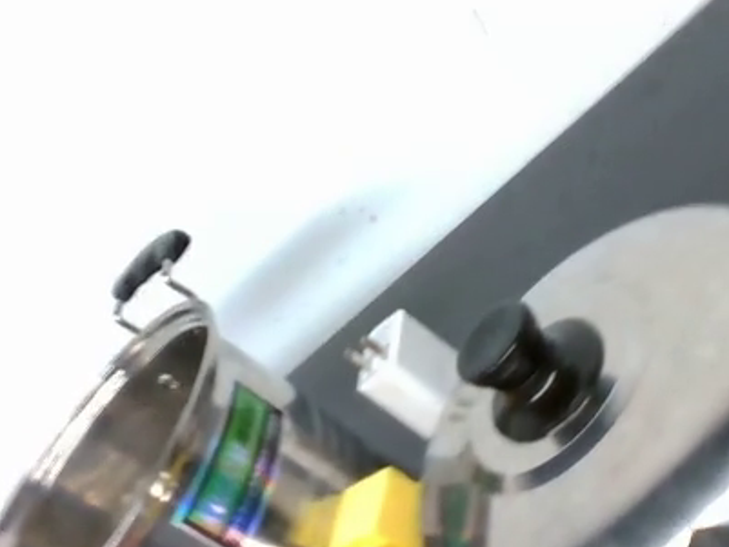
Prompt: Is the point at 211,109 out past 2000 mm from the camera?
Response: no

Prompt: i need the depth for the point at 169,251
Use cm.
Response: The depth is 64.7 cm.

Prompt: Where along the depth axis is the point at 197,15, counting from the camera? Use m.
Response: Close to 0.690 m.

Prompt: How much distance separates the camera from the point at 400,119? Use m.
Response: I'd estimate 0.725 m.

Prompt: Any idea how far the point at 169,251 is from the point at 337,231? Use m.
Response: It comes to 0.163 m.

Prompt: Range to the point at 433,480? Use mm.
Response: 487 mm or so.

